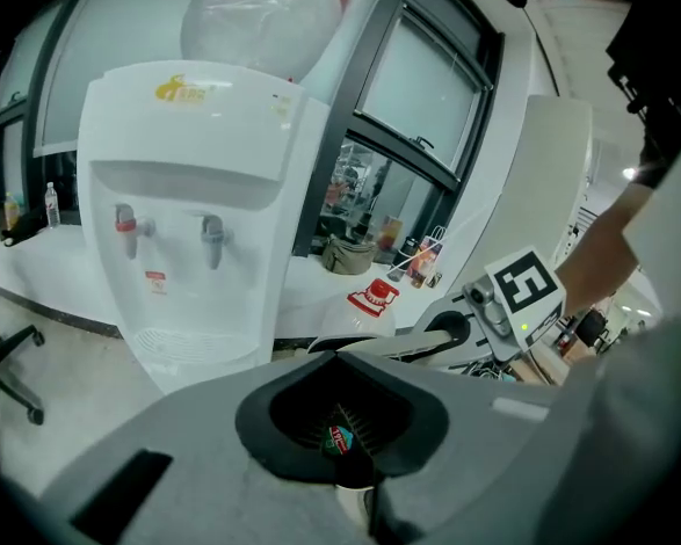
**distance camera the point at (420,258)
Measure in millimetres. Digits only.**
1019

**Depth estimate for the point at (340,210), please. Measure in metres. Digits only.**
1.093

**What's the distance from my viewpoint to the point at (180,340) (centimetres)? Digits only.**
23.7

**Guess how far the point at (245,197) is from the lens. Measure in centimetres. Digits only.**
18.3

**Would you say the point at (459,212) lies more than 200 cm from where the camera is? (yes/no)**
No

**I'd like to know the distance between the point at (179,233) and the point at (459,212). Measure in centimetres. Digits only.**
138.5

